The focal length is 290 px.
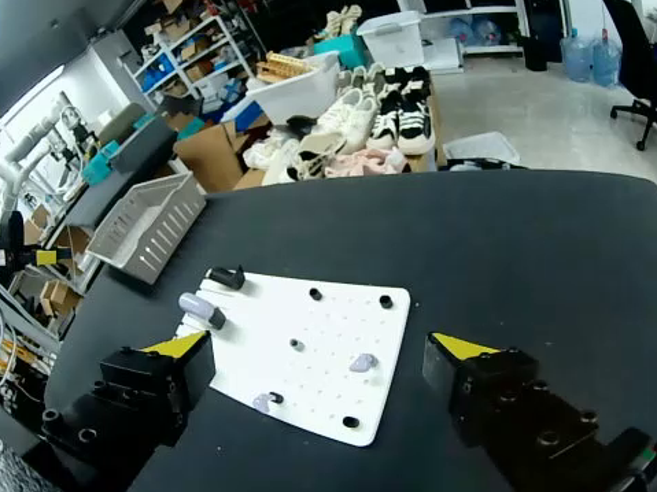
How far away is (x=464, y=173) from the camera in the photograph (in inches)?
14.07

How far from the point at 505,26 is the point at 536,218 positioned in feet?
9.637

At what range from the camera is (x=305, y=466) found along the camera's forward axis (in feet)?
0.693

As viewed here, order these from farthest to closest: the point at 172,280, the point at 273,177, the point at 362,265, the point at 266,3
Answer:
the point at 266,3
the point at 273,177
the point at 172,280
the point at 362,265

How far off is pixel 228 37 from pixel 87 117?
2.759 metres

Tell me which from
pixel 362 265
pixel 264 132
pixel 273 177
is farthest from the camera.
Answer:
pixel 264 132

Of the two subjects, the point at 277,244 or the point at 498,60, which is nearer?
the point at 277,244

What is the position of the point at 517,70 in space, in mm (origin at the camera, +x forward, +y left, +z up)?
(1854, -1748, 1562)

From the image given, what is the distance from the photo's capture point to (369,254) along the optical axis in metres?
0.338

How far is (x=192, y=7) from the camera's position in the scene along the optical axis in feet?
7.722

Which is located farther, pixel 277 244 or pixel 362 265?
pixel 277 244

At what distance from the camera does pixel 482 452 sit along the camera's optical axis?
0.165 m

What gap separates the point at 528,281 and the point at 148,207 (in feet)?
2.909

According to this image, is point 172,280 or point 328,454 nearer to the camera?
point 328,454

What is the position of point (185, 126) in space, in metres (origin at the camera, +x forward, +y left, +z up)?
(2.879, 1.665, 1.381)

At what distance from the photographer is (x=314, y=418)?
23.4cm

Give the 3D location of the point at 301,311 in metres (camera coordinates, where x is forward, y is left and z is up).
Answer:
(0.314, 0.030, -0.073)

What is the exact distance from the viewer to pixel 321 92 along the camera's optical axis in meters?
1.092

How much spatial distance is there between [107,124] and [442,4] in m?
4.051

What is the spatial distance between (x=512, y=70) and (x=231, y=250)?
2.814 metres

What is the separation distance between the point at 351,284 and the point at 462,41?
302.7cm

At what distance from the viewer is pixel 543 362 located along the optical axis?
0.188 meters

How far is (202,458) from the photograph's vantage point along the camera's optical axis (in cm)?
24.0
